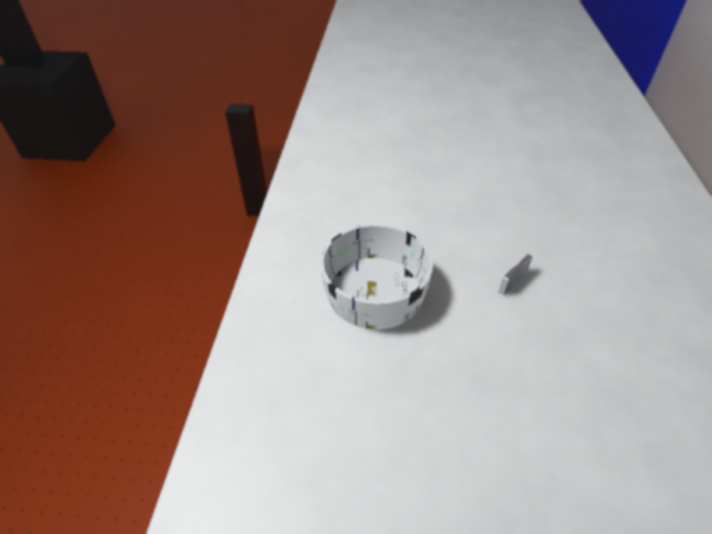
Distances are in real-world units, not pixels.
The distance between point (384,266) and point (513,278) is 15.7 centimetres.
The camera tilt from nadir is 44 degrees.
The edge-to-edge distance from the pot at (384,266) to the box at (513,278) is 8.6 centimetres.
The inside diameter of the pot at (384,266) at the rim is 12.0 centimetres.
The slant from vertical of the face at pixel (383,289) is 90 degrees.
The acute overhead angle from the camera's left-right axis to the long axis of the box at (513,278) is 46 degrees.
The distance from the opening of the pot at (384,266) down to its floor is 5.0 centimetres.
